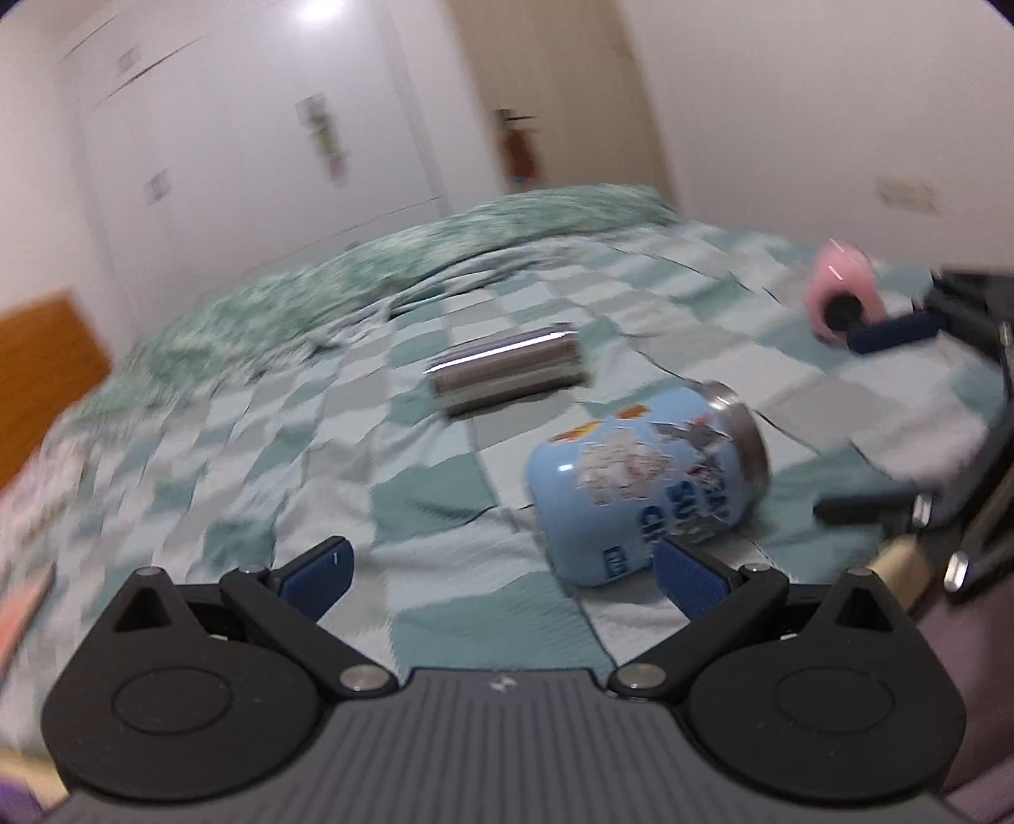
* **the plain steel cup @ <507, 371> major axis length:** 0.151 meters
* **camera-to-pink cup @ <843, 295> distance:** 0.346 meters
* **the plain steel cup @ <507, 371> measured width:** 0.068 meters
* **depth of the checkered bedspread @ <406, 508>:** 0.354 meters
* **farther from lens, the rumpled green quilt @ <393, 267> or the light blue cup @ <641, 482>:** the rumpled green quilt
